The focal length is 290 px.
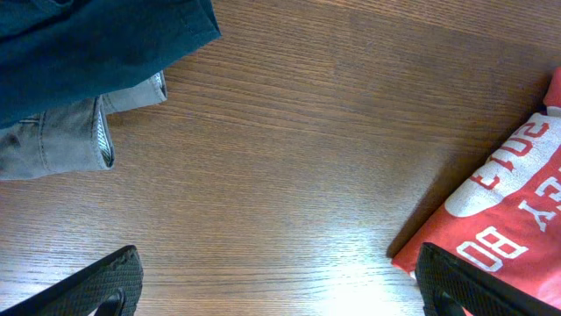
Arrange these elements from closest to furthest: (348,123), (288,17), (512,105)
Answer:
(288,17) → (348,123) → (512,105)

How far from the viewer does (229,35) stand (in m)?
0.220

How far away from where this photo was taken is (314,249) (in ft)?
0.938

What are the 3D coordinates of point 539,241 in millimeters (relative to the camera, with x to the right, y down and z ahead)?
(243, 78, 265)

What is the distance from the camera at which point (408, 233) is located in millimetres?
299

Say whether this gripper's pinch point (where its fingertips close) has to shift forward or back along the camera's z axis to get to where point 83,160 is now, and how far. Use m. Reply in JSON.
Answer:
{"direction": "forward", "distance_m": 0.088}

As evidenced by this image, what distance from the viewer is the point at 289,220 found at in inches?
10.72

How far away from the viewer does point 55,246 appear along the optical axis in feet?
0.800

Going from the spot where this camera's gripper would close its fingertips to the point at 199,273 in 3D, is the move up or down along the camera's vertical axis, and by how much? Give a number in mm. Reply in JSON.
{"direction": "down", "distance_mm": 77}

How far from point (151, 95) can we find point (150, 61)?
0.182ft

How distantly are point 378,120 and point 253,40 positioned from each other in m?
0.129

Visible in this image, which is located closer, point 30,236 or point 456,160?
point 30,236

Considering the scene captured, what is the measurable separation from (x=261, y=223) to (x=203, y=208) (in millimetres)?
55

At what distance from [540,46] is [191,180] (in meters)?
0.344

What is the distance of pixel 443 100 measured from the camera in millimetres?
264

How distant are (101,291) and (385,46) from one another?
25.2 centimetres

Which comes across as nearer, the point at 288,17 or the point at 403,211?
the point at 288,17

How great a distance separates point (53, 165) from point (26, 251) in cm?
11.6

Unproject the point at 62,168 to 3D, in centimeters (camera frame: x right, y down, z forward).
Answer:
(-14.6, 0.7, 18.8)

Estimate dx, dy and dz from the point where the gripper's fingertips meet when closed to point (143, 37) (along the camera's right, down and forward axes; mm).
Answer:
(-70, -97, 51)

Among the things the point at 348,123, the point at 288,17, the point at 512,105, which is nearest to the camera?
the point at 288,17

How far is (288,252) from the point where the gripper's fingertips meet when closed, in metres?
0.196

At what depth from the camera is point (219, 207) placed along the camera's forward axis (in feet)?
0.845

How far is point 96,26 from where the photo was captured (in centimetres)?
14.9

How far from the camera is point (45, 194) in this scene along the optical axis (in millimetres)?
231

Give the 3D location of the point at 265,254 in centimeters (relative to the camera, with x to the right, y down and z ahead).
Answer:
(-1.6, 9.4, 27.9)
